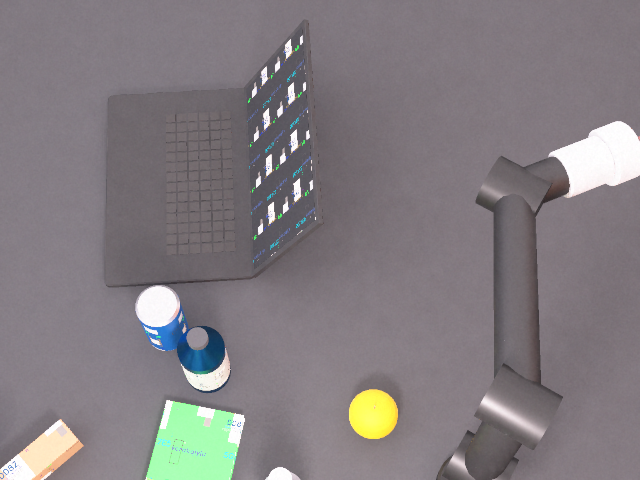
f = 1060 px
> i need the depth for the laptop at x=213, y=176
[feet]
Its depth is about 5.8 feet.
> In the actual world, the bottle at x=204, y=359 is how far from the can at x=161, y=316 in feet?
That's roughly 0.3 feet.
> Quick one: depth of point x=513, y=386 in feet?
Estimated at 4.0 feet.
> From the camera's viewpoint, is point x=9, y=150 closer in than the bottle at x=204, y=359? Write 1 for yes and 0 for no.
0
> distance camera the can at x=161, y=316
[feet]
Approximately 5.1 feet.
